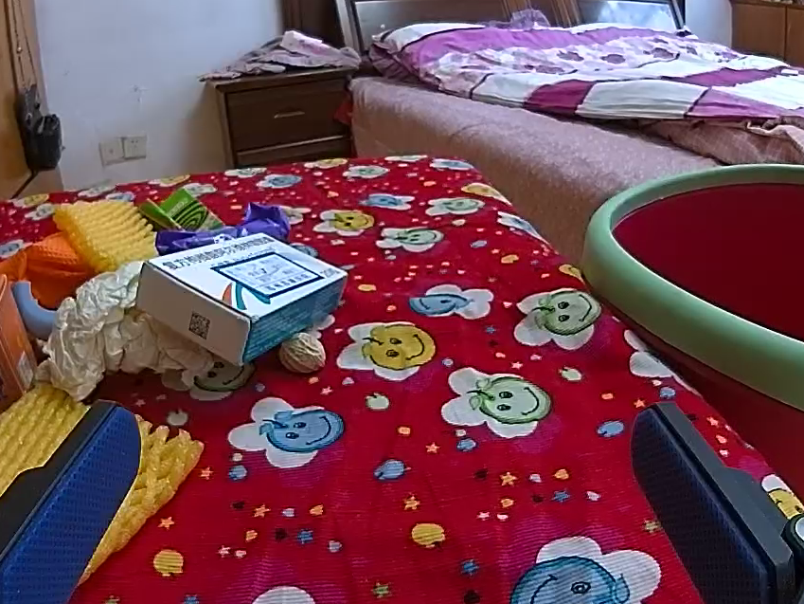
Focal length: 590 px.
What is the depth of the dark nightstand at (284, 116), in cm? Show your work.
True size: about 37.2 cm
Endpoints: (221, 124), (336, 111)
Size in the image = sqrt((336 - 221)^2 + (124 - 111)^2) = 116 px
Distance from the camera = focal length * true size / size in the image = 590 * 37.2 / 116 = 189.2 cm
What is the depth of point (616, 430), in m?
0.17
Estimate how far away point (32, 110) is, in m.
1.47
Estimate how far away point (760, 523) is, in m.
0.06
